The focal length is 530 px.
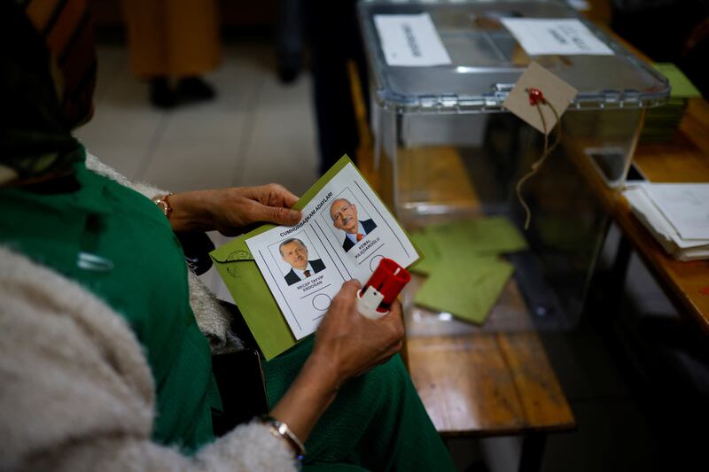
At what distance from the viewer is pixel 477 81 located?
1.01 meters

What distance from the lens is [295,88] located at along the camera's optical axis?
10.7 feet

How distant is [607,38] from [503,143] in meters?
0.53

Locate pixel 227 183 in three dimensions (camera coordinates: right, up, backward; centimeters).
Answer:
(-56, 23, -233)

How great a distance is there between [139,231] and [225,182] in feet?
5.76

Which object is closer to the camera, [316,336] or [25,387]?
[25,387]

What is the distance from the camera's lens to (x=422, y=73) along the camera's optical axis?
1.04 meters

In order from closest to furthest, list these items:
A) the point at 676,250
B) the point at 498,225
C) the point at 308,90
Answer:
the point at 676,250 < the point at 498,225 < the point at 308,90

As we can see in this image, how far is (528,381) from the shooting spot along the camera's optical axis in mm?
1056

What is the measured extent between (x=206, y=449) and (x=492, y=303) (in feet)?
2.81

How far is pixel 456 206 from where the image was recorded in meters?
1.57

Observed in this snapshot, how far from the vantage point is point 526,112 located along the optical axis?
928 mm

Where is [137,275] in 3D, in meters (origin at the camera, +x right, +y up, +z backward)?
(-0.23, -0.04, -0.57)

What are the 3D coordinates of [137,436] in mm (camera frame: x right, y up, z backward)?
(-210, -194, -511)

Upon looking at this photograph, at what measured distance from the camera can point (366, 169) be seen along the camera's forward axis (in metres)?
1.41

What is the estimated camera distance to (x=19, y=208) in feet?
1.68

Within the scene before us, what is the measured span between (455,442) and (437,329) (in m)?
0.34

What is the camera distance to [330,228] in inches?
31.4

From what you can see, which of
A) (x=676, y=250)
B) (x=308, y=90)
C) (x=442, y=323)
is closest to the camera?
(x=676, y=250)

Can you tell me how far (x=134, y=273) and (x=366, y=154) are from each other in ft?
3.11

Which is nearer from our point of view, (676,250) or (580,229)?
(676,250)

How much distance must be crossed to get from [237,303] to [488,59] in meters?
0.72
